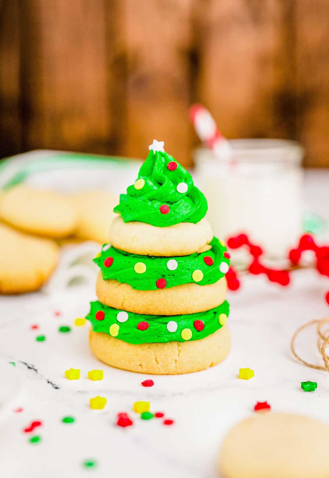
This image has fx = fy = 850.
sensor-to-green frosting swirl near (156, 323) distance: 37.1 cm.
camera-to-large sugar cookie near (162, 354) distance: 37.2 cm.
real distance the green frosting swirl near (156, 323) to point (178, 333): 1.0 cm.
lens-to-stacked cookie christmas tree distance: 37.0 cm.
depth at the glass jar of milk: 51.6 cm.
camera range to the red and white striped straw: 53.1 cm.
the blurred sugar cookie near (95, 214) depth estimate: 49.5 cm.
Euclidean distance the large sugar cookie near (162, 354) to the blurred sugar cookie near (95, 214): 14.4 cm.
